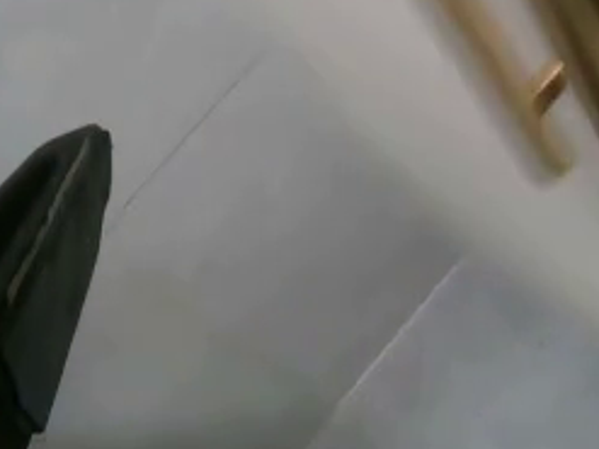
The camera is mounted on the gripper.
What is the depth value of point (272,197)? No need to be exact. Approx. 69 cm
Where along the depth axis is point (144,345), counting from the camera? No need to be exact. Approx. 71 cm
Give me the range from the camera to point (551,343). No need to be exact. Approx. 78 cm
